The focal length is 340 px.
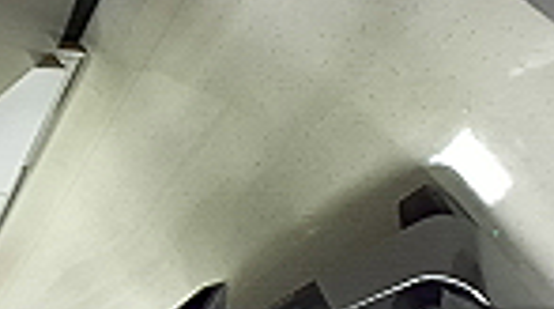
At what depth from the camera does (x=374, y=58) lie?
593mm

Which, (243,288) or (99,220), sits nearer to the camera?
(243,288)

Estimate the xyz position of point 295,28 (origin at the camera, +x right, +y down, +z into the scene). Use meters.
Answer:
(0.036, -0.238, 0.640)

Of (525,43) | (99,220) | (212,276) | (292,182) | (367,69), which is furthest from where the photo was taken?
(99,220)

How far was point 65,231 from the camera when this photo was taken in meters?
1.135

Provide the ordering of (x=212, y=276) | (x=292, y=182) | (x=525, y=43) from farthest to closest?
(x=212, y=276), (x=292, y=182), (x=525, y=43)

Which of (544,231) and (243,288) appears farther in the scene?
(243,288)

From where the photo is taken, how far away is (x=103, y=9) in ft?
2.699

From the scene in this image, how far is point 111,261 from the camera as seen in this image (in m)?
1.080

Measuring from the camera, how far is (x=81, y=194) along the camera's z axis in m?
1.038

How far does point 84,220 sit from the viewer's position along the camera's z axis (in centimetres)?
108.0

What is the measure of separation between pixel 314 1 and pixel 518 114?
0.384 metres

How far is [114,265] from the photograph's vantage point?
1.075 m

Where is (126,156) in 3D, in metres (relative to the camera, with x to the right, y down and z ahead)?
(-0.404, 0.005, 0.921)

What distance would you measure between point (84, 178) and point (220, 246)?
503 mm

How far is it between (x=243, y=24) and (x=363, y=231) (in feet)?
1.543

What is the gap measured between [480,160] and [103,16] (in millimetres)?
870

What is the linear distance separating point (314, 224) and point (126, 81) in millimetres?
582

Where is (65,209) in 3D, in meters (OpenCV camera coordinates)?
(-0.670, 0.174, 1.092)

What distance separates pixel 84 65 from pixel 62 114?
0.572ft

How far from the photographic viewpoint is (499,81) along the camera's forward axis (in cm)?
51.9

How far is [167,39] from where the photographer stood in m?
0.771

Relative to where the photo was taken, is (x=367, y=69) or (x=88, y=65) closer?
(x=367, y=69)
